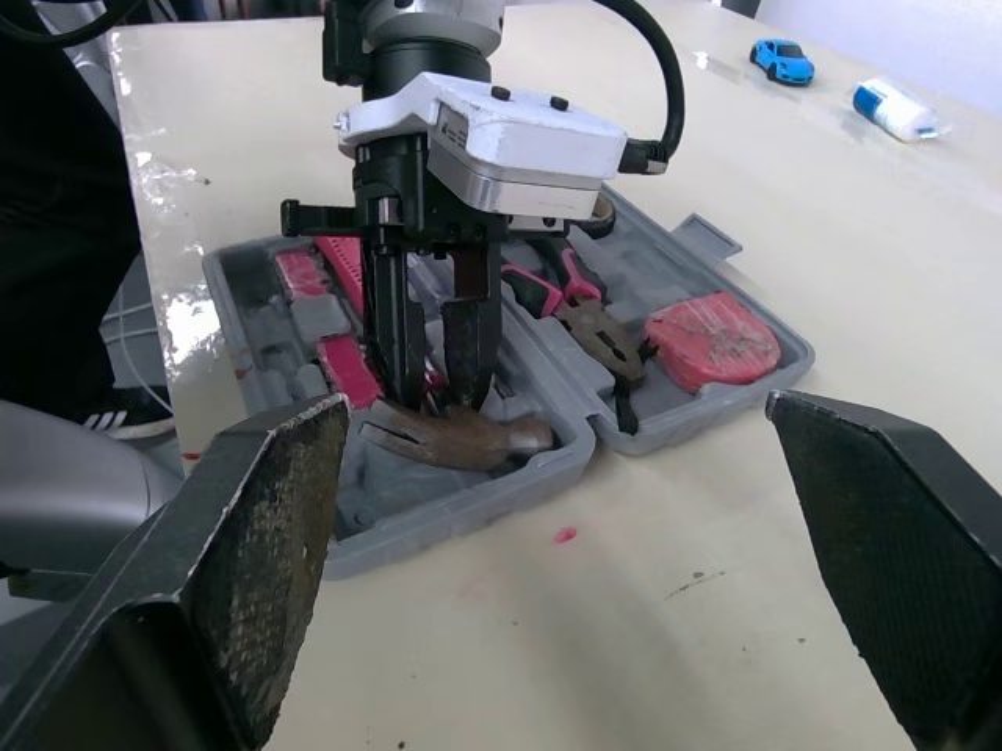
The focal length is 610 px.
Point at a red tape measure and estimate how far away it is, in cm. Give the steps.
Position in the image: (711, 337)
Edge pixels: (655, 358), (769, 328)
Size in pixels = √((769 - 655)² + (358 - 328)²) = 118 px
Physical size ≈ 5.9 cm
Depth = focal length · physical size / size in pixels = 610 · 5.9 / 118 = 30.5 cm
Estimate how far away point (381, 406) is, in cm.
22.7
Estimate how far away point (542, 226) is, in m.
0.233
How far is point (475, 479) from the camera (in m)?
0.231
